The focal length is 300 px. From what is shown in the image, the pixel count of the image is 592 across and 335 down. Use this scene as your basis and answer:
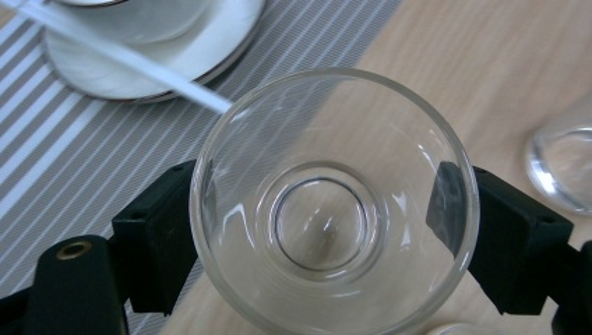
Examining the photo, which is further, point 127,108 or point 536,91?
point 127,108

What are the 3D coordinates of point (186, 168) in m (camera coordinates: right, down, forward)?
(-0.032, 0.000, 0.089)

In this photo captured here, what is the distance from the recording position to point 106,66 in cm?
22.3

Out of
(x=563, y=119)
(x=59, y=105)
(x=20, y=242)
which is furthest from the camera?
(x=59, y=105)

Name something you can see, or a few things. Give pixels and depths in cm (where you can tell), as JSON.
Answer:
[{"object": "clear glass", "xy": [334, 203]}, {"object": "white stick", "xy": [126, 59], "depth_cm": 21.1}, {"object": "saucer", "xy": [210, 42], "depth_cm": 23.1}]

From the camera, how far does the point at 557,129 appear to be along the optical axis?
0.635ft

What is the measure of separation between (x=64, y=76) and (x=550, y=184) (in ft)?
1.111

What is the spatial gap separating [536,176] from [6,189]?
0.377 metres

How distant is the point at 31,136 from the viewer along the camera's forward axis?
0.243 m

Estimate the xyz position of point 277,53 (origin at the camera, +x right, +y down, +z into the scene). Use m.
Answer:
(-0.015, -0.089, 0.236)

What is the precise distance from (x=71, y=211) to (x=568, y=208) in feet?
1.082

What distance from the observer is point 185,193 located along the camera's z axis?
0.083 metres

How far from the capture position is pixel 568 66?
20.7cm

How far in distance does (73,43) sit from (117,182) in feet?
0.368

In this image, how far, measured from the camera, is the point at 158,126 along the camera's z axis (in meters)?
0.232

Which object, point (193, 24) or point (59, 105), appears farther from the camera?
point (59, 105)

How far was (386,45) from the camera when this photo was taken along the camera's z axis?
22.8 cm

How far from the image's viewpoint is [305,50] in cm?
23.4
